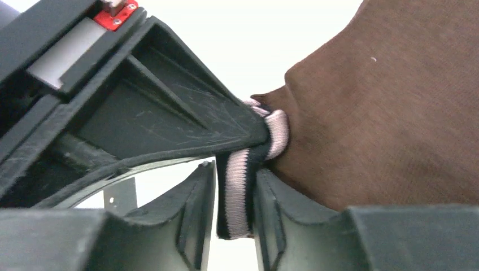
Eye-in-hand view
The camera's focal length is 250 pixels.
Measured left/right from the fingertips, the brown fabric located at (378, 97) sits 6.3 centimeters right.
The camera sees the brown fabric located at (378, 97) at a depth of 10.4 centimeters.
